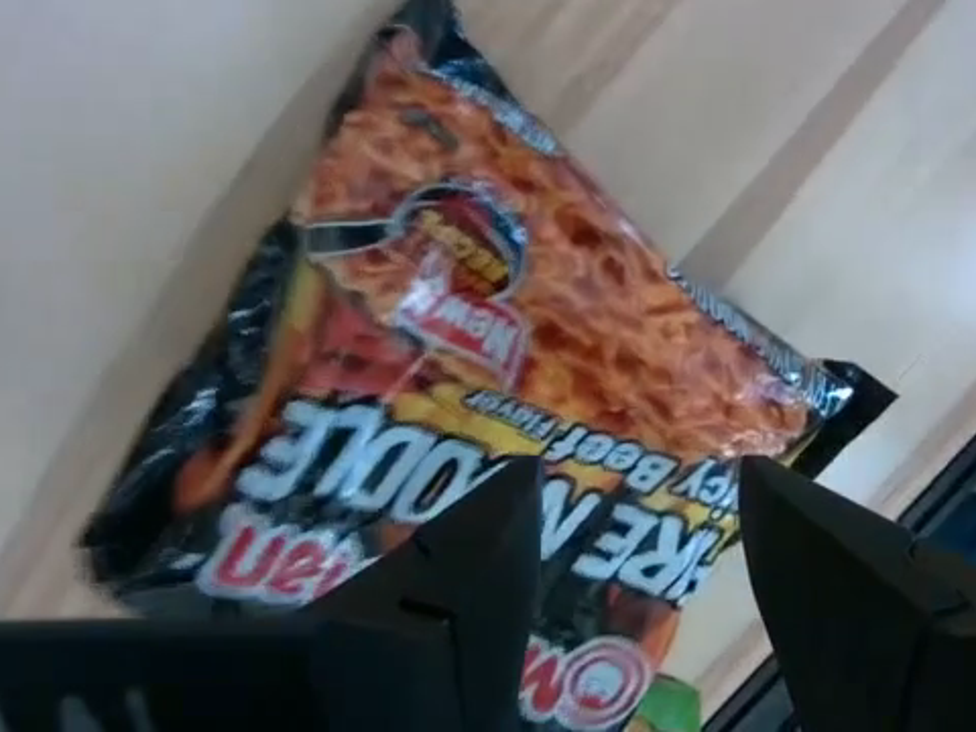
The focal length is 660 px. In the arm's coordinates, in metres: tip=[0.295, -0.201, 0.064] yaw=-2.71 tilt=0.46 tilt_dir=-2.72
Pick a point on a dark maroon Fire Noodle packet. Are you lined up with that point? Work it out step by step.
Dark maroon Fire Noodle packet: at (472, 346)
Spot straight below the gripper: (572, 426)
Gap right in the picture ≈ -0.018 m
Gap up in the picture ≈ 0.018 m
Picture right, in the arm's axes = (cos(yaw), sin(yaw)) = (cos(-2.71), sin(-2.71)) = (-0.908, -0.418)
Picture up, in the arm's axes = (-sin(yaw), cos(yaw)) = (0.418, -0.908)
Move = gap right · picture right + gap up · picture up = -0.018 · (-0.908, -0.418) + 0.018 · (0.418, -0.908) = (0.024, -0.009) m
New position = tip + move = (0.295, -0.201) + (0.024, -0.009) = (0.319, -0.210) m
Length of the move = √(0.024² + (-0.009)²) = 0.026 m
Lined up (within 0.02 m)? 0.026 ≥ 0.02, so no
